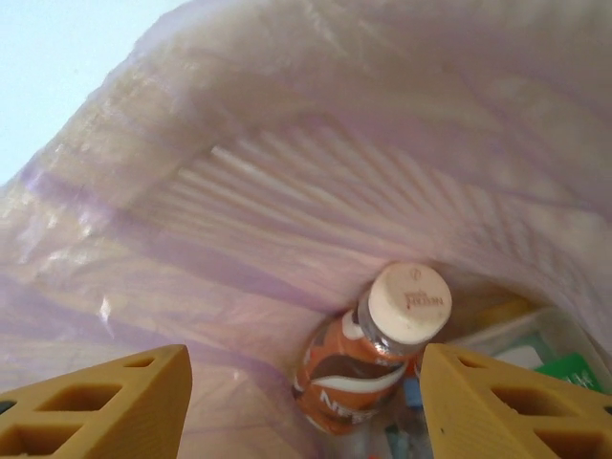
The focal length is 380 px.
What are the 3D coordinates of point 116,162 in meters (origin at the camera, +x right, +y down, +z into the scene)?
(-0.040, -0.014, 0.079)

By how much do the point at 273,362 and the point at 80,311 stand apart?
14.4cm

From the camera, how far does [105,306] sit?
0.13 metres

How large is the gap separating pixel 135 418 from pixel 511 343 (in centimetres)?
14.0

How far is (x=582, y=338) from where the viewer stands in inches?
5.52

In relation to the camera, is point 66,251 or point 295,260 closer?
point 66,251

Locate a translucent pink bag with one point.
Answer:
(287,143)

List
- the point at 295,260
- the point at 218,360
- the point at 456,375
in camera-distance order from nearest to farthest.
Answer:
1. the point at 456,375
2. the point at 295,260
3. the point at 218,360

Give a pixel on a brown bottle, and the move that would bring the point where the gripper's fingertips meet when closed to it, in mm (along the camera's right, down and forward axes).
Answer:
(356, 371), offset (26, 39, 95)

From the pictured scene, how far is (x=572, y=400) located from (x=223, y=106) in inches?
3.12

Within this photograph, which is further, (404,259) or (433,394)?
(404,259)

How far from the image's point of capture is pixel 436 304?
15.4cm

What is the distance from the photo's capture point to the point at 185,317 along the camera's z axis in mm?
167

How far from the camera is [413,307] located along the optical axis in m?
0.15

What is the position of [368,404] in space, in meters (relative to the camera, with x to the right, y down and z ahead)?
(0.035, 0.095, 0.202)

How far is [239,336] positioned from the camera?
207 millimetres

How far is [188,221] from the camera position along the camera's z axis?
0.10 meters

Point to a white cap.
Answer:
[409,302]

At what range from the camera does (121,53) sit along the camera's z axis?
0.991 feet

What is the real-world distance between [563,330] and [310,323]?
0.12 m
